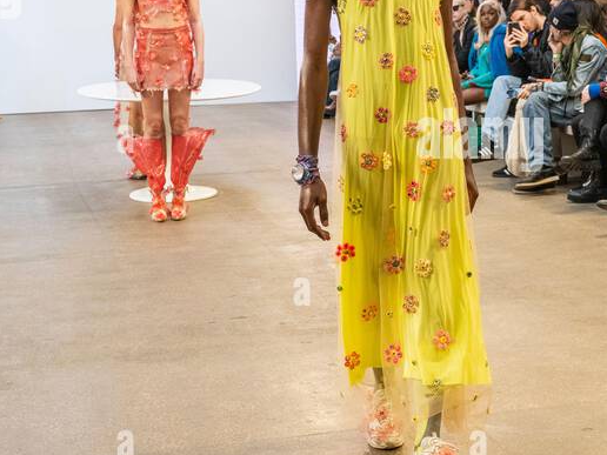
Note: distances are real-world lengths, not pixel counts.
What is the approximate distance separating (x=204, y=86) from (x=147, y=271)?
3673 mm

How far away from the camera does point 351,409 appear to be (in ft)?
12.2

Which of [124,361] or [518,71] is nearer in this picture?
[124,361]

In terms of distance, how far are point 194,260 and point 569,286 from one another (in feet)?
5.55

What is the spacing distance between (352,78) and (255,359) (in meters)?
1.51

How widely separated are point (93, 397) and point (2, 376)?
44 cm

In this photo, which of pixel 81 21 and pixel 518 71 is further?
pixel 81 21

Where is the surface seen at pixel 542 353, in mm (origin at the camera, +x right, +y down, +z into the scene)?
(702, 372, 4205)

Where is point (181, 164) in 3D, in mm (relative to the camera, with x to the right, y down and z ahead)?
(-617, -326, 7509)

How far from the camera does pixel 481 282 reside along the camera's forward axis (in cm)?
529

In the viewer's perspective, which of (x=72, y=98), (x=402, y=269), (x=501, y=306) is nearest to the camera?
(x=402, y=269)

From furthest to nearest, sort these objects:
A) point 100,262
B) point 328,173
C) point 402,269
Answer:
point 328,173
point 100,262
point 402,269

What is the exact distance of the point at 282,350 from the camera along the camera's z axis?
4393 millimetres

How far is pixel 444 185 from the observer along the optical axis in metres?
2.94

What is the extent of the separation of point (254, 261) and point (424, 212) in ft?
10.1

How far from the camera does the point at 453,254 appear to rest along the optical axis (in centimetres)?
296

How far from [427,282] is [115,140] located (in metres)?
9.46

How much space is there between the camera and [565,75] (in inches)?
305

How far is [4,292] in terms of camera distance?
562 centimetres

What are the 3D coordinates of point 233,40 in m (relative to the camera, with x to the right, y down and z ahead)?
(-0.80, -2.15, 16.76)

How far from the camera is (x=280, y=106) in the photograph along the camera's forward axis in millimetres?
15834

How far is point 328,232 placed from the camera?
3.35 metres

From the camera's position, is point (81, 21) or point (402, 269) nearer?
point (402, 269)
